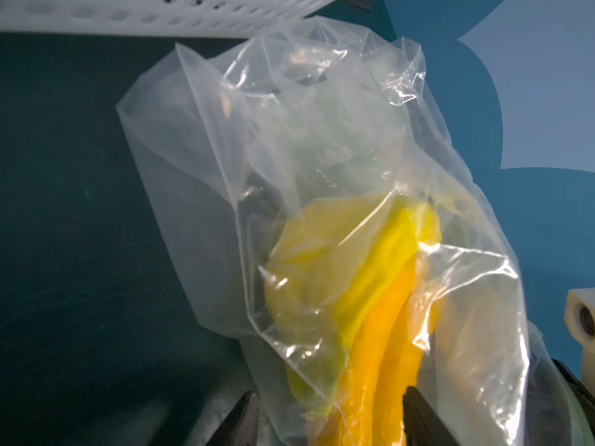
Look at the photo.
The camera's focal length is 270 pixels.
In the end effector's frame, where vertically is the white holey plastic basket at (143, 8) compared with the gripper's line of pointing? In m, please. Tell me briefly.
Approximately 0.110m up.

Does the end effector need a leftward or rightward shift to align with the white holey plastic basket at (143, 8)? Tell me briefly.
Hmm, left.

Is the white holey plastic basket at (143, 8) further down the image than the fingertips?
No.

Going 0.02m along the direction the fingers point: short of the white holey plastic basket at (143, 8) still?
Yes.

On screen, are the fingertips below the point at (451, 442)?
No.

